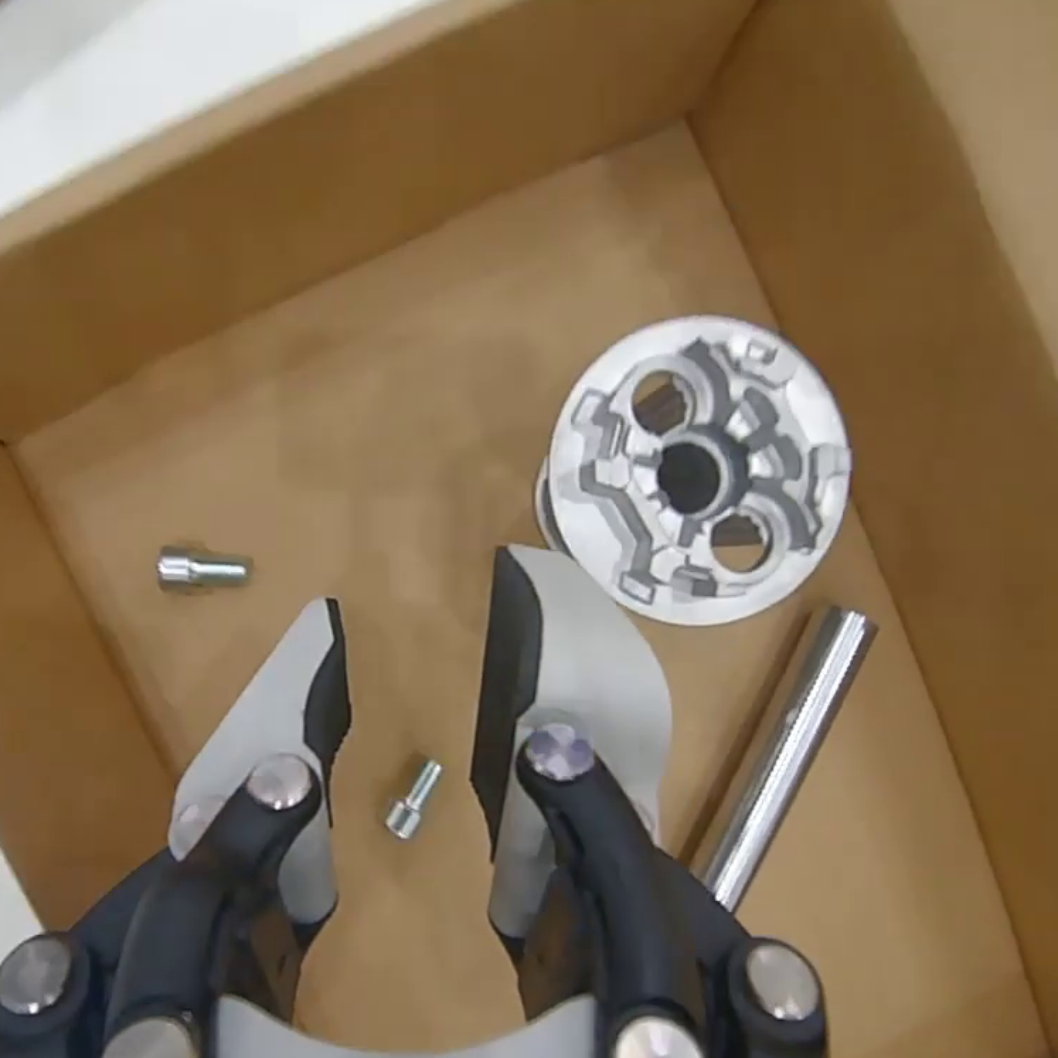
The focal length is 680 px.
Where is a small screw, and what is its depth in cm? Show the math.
Position in the image: (404, 819)
Edges: (394, 834), (437, 760)
Size in pixels = sqrt((437 - 394)^2 + (834 - 760)^2) = 86 px
Real size ≈ 2.2 cm
Depth = focal length * real size / size in pixels = 680 * 2.2 / 86 = 17.4 cm
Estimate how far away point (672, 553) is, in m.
0.125
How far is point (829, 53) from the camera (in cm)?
12.3
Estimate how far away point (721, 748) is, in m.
0.182
